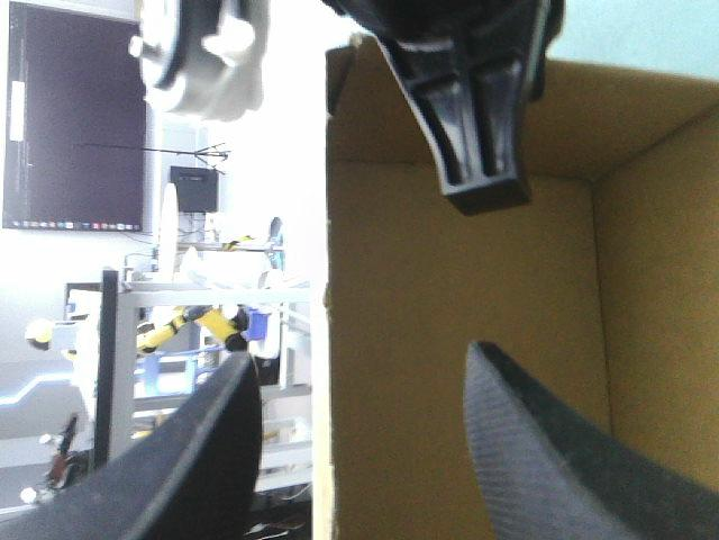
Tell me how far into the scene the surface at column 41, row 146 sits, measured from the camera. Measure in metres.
~4.69m
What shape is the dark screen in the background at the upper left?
It is rectangular.
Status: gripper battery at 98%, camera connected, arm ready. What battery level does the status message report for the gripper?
The gripper battery is reported at 98%.
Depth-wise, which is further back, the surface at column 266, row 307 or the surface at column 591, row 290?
the surface at column 266, row 307
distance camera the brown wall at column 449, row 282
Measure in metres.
~0.30m
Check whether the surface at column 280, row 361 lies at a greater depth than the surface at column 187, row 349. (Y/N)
N
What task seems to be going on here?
The gripper seems to be reaching into or moving around an open cardboard box, though the exact task isn't clear.
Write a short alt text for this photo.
A robot gripper's view of a brown cardboard box, with metal shelving and a dark screen in the background.
